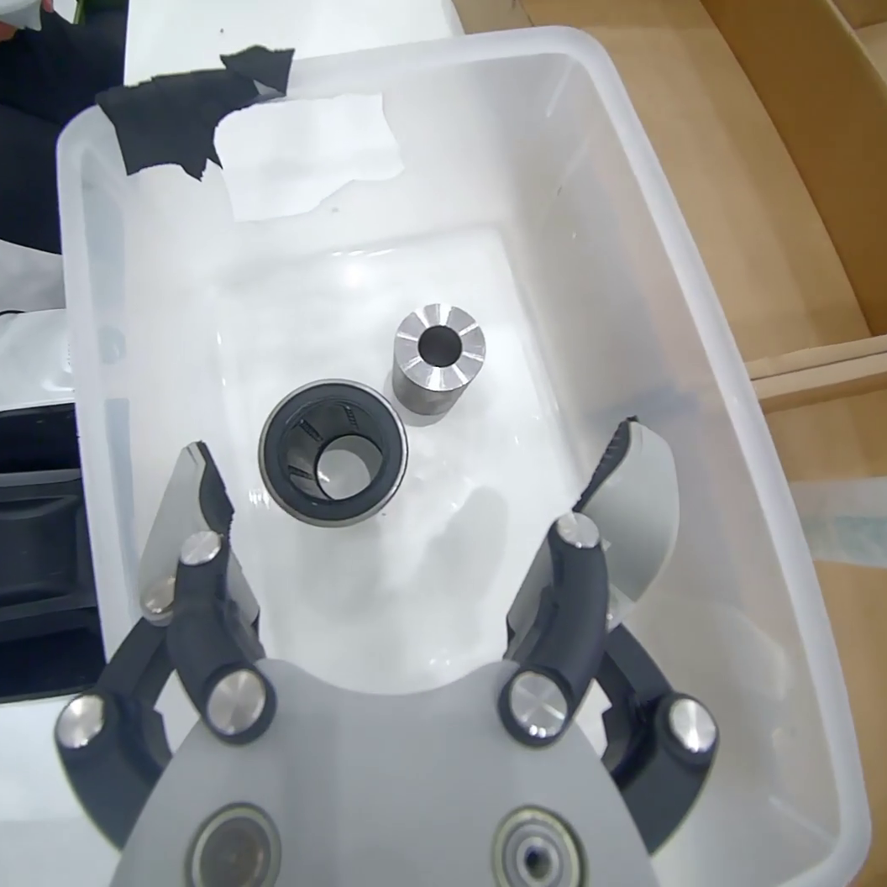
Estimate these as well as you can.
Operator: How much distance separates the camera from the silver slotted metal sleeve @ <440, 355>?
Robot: 6.5 in
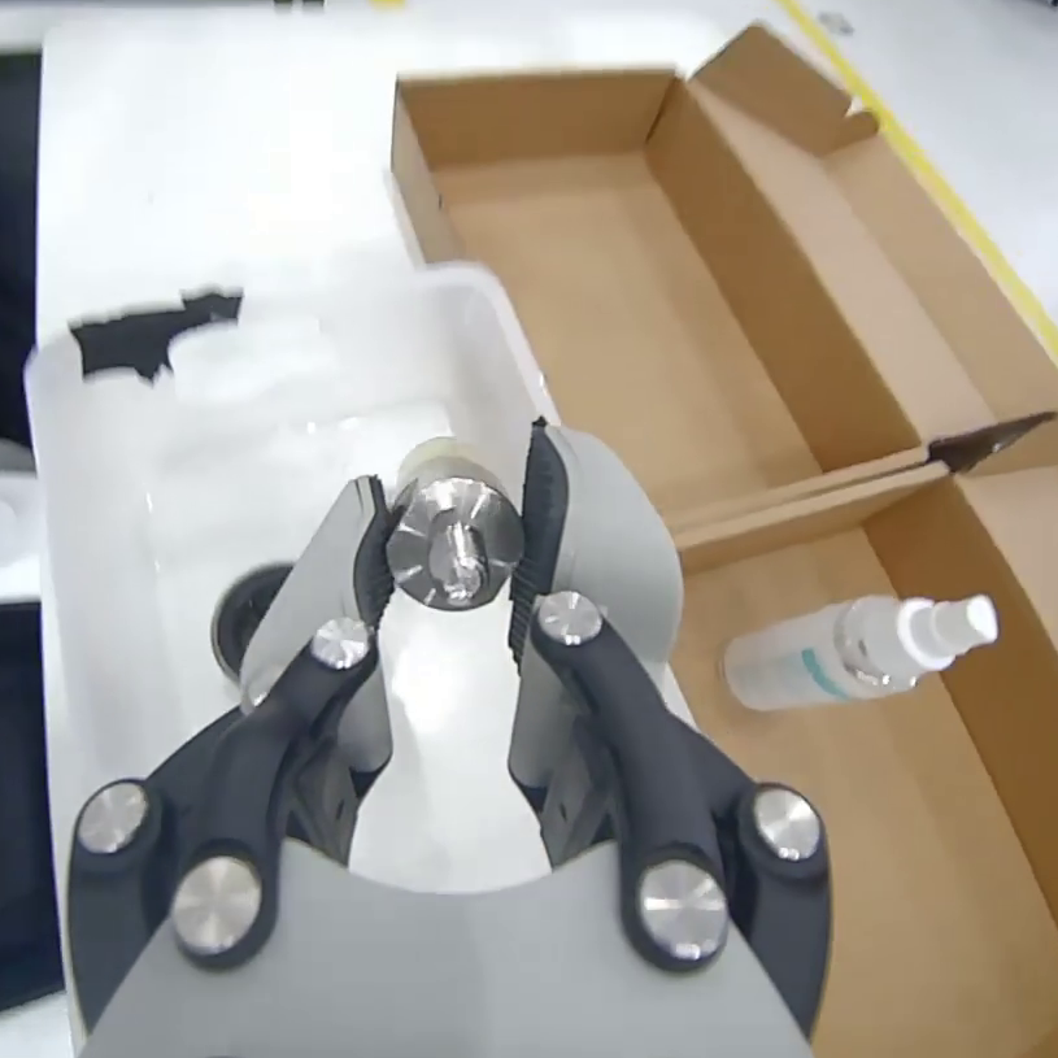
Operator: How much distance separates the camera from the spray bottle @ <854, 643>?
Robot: 9.3 in
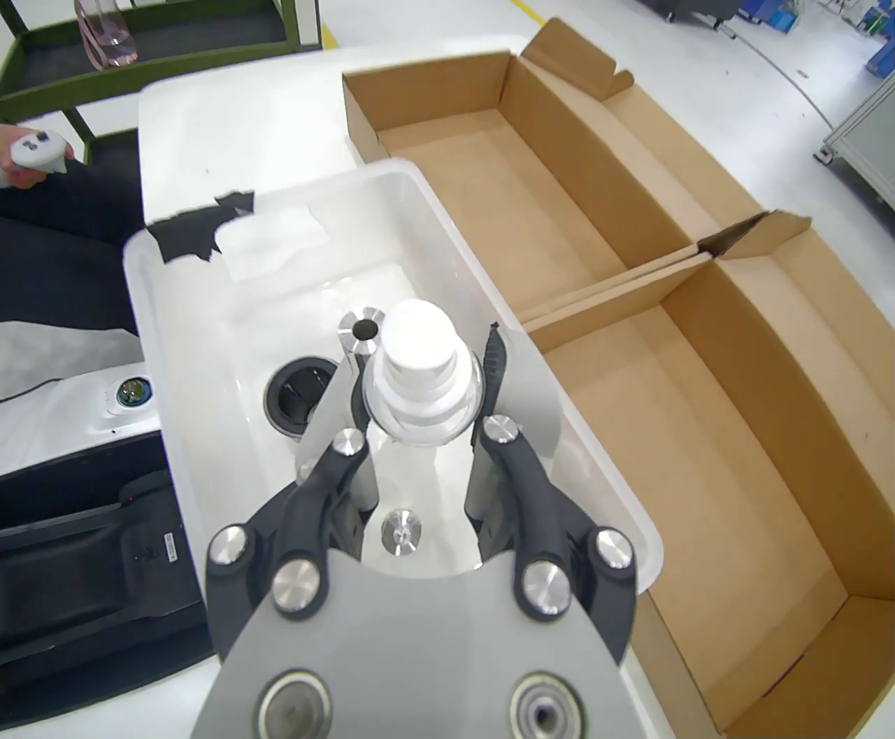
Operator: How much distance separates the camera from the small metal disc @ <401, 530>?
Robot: 9.3 in
